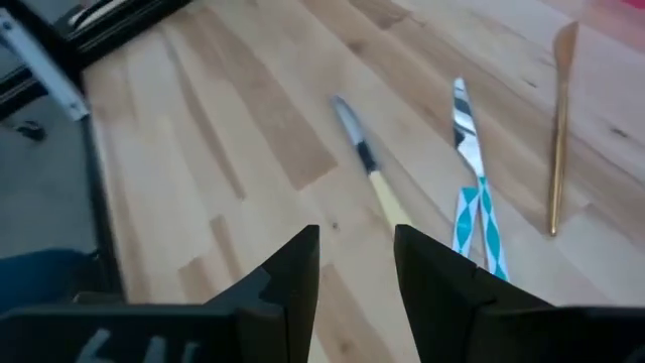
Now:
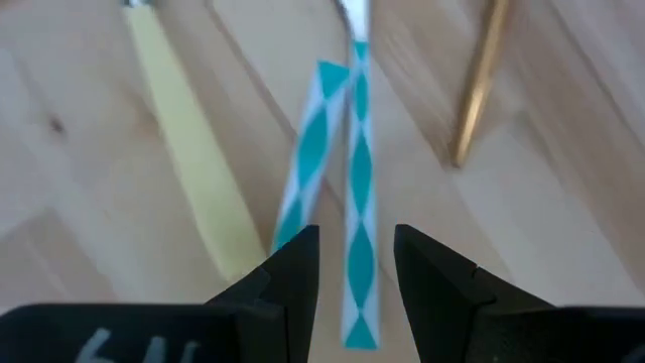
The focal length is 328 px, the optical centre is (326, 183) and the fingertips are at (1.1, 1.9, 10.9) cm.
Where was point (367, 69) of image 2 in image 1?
[487, 188]
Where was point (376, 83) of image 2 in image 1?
[494, 195]
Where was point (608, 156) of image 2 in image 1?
out of view
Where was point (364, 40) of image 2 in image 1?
[483, 175]
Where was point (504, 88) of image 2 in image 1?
[576, 194]
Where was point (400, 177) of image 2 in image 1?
[518, 243]
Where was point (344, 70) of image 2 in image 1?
[475, 190]
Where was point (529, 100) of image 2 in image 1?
[594, 197]
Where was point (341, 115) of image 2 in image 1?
[477, 211]
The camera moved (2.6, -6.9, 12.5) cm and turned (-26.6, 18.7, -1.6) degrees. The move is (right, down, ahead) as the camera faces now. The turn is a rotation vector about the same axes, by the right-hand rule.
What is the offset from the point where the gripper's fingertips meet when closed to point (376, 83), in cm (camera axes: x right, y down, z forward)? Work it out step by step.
In image 1: (494, 195)
Lens distortion: small
With the camera's turn undone = (494, 195) rotated by (26.6, -18.7, 1.6) degrees = (384, 43)
Shift in y = 43 - 83 = -40 px
Pixels from centre = 43 - 183 = -140 px
Depth = (focal length × move down - pixels from centre × move ahead) / shift = (328 × (-6.9) - (-140) × 12.5) / (-40) = (-2263.2 - (-1750)) / (-40) = -513.2 / (-40) = 12.8 cm
Right of the camera = (x - centre x) × depth / focal length = (376 - 326) × 12.8 / 328 = 2.0 cm
Down from the camera = (y - centre y) × depth / focal length = (83 - 183) × 12.8 / 328 = -3.9 cm
Offset = (right, down, depth) - fingertips = (2.0, -3.9, 12.8) - (1.1, 1.9, 10.9) = (0.9, -5.8, 1.9) cm
Between the fingers? no
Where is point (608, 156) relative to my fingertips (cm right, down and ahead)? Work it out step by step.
In image 1: out of view, so can't triangulate
Depth ≈ 14.0 cm
Right of the camera ≈ 12.2 cm
Down from the camera ≈ -1.1 cm
Offset = (right, down, depth) - fingertips = (12.2, -1.1, 14.0) - (1.1, 1.9, 10.9) = (11.1, -3.0, 3.1) cm
Between the fingers? no
